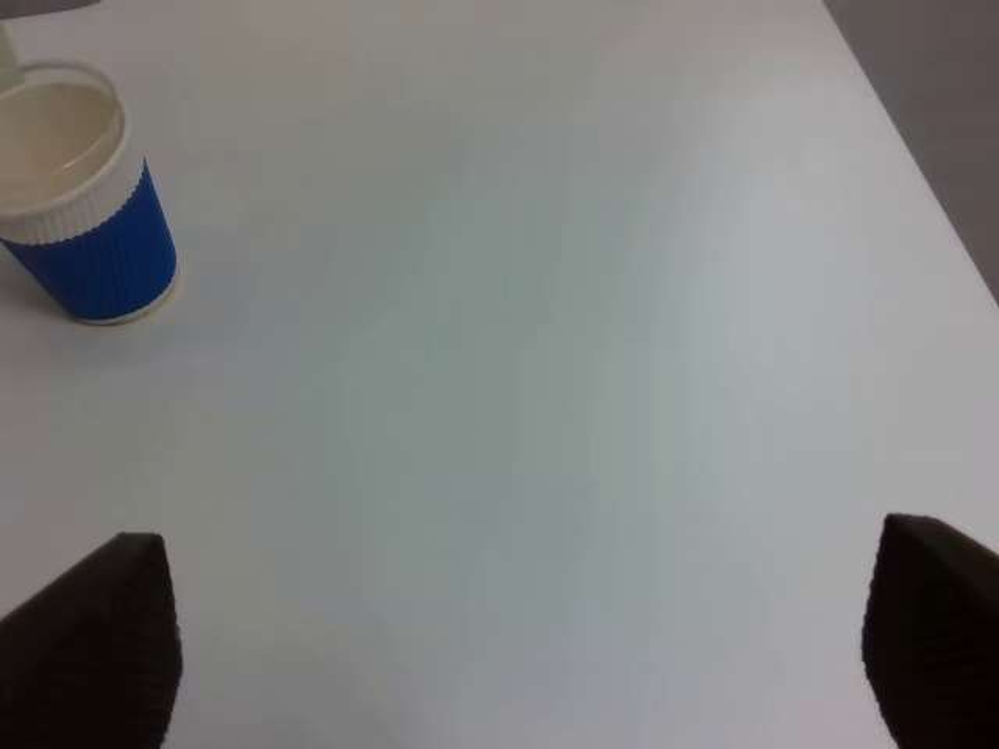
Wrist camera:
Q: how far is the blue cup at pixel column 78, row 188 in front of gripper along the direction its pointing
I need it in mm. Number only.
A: 274
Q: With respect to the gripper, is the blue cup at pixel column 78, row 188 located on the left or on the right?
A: left
